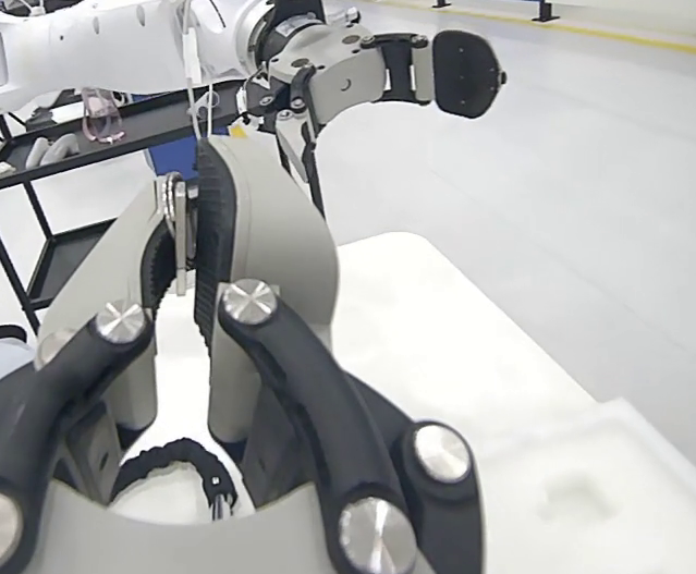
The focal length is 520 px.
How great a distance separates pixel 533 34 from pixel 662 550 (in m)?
3.905

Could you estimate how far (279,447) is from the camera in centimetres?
8.7

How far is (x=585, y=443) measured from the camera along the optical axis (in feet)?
1.802

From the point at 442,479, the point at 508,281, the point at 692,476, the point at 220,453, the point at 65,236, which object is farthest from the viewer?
the point at 508,281

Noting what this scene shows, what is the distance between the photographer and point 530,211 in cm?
199.3

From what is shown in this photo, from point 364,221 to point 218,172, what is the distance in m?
1.962

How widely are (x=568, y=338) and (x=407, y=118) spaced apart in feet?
5.336

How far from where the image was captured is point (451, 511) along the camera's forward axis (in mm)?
77

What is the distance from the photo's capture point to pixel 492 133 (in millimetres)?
2518

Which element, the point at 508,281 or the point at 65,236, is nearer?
the point at 65,236

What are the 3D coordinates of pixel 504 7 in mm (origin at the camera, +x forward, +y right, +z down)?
(4353, 1330, -2310)

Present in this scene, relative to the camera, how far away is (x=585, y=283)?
1.676m

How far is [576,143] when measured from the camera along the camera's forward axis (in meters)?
2.356

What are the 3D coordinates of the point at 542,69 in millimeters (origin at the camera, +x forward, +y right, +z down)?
(3097, 1109, -1236)

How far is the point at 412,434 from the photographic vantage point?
83 millimetres

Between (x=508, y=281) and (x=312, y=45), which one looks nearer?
(x=312, y=45)

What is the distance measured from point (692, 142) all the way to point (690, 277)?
0.877 meters

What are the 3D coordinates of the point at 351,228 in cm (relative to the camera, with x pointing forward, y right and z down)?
(202.3, 0.4, -22.4)

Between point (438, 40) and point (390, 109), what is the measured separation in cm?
273.4

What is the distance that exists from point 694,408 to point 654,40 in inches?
108.49

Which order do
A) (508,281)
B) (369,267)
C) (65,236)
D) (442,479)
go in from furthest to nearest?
(508,281)
(65,236)
(369,267)
(442,479)

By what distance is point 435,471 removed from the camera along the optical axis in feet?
0.261

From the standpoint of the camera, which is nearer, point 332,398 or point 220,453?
point 332,398
